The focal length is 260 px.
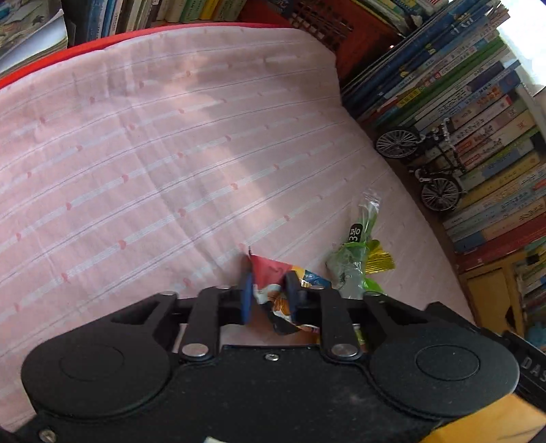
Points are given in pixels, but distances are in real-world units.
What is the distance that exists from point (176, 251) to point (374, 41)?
0.337 meters

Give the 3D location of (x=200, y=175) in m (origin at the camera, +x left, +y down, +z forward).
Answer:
(0.056, -0.031, 0.195)

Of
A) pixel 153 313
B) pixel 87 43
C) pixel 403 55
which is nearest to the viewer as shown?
pixel 153 313

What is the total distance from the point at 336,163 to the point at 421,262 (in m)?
0.173

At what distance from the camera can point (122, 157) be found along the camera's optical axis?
0.170 m

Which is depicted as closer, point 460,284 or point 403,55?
point 403,55

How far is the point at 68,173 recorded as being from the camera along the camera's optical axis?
0.475 feet

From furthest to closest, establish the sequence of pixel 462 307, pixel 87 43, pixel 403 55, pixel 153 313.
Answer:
1. pixel 462 307
2. pixel 403 55
3. pixel 87 43
4. pixel 153 313

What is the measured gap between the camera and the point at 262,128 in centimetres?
24.6

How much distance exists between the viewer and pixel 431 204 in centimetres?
34.8

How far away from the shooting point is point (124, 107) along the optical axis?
7.24 inches

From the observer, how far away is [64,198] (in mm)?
138

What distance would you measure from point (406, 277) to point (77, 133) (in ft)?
1.189

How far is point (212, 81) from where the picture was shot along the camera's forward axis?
0.237m

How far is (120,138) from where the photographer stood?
17.4 cm

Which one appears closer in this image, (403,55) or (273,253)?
(273,253)

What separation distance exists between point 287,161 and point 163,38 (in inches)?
6.83

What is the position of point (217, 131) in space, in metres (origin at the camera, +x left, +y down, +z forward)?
(0.049, -0.076, 0.219)

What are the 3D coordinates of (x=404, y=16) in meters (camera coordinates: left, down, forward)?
(-0.165, -0.245, 0.210)

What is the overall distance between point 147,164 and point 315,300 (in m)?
0.156

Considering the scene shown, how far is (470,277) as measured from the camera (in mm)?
323

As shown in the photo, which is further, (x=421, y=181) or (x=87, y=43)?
(x=421, y=181)

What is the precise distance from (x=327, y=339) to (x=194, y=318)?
1.67 inches
